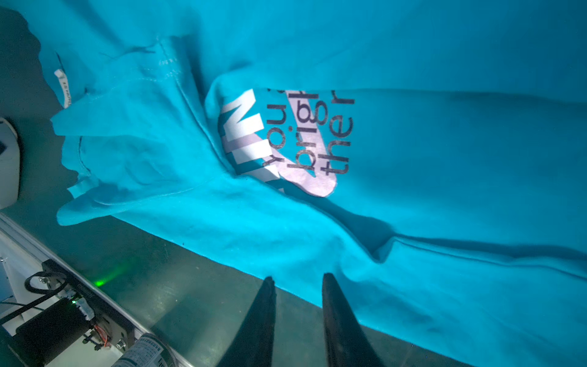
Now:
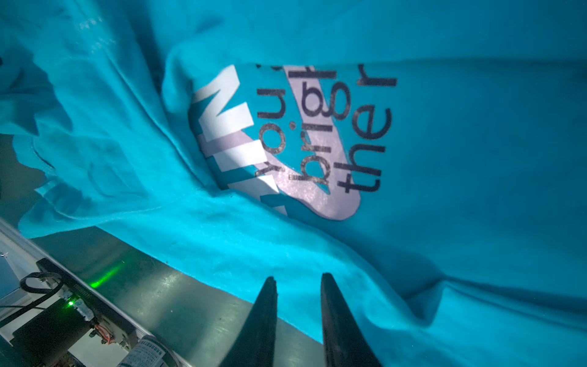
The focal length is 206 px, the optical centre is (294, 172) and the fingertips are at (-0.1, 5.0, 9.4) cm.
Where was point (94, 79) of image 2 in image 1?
[159, 93]
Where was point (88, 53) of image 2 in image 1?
[157, 77]
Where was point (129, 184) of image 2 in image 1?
[164, 174]
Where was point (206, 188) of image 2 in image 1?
[229, 172]
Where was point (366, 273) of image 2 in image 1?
[343, 236]
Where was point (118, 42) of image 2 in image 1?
[184, 73]
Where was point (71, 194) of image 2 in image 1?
[108, 186]
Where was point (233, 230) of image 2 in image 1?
[245, 207]
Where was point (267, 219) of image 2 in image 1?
[272, 196]
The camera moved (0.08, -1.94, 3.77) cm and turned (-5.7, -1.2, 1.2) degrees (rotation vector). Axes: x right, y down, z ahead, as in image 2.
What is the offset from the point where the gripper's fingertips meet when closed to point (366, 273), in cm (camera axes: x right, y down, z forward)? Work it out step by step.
Same point in image 1: (343, 236)
Lens distortion: small
Corrected for the turn = (343, 236) rotated by (5.7, 1.2, -1.2) degrees = (347, 213)
Shift in y = 213 − 273 = -60 px
Pixels from centre = 213 − 172 = 41 px
Depth = (focal length × move down − pixels from centre × move ahead) ÷ shift = (206 × (-1.94) − 41 × 3.77) ÷ (-60) = (-399.64 − 154.57) ÷ (-60) = -554.21 ÷ (-60) = 9.2 cm
Right of the camera ≈ 3.2 cm
Down from the camera ≈ 4.3 cm
Offset = (right, down, depth) − fingertips = (3.2, 4.3, 9.2) − (-0.1, 5.0, 9.4) = (3.3, -0.7, -0.2) cm
If I closed now, would that point be between the fingertips? maybe
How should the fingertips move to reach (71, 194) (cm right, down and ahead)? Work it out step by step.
Same point in image 1: (108, 186)
Lens distortion: small
Corrected for the turn = (108, 186) rotated by (5.7, 1.2, -1.2) degrees = (116, 169)
Shift in x = 116 − 71 = 45 px
Pixels from centre = 116 − 294 = -178 px
Depth = (focal length × move right − pixels from centre × move ahead) ÷ shift = (206 × 0.08 − (-178) × 3.77) ÷ 45 = (16.48 − (-671.06)) ÷ 45 = 687.54 ÷ 45 = 15.3 cm
Right of the camera = (x − centre x) × depth ÷ focal length = (71 − 294) × 15.3 ÷ 206 = -16.6 cm
Down from the camera = (y − centre y) × depth ÷ focal length = (194 − 172) × 15.3 ÷ 206 = 1.6 cm
Offset = (right, down, depth) − fingertips = (-16.6, 1.6, 15.3) − (-0.1, 5.0, 9.4) = (-16.5, -3.4, 5.9) cm
If I closed now, would that point be between the fingertips? no
